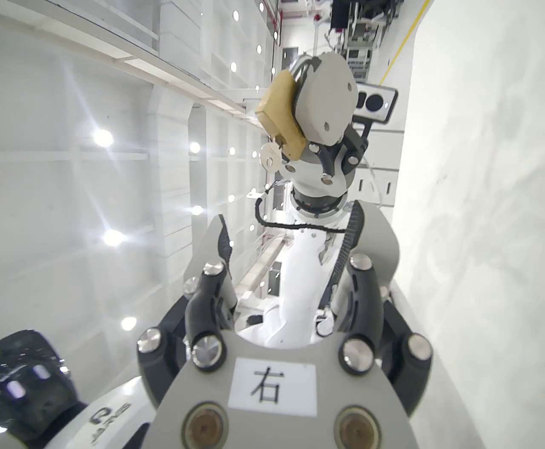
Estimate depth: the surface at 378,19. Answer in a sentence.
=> It's roughly 12.6 ft from the lens.
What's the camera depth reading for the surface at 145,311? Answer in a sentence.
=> That's 12.3 ft.
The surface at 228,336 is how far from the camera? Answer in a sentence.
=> The depth is 0.2 ft.
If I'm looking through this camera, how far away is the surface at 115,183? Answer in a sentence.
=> The surface at 115,183 sits about 9.8 ft away.
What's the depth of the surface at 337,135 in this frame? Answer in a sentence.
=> The camera is 0.5 ft from the surface at 337,135.
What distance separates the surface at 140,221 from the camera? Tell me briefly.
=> About 11.4 ft.
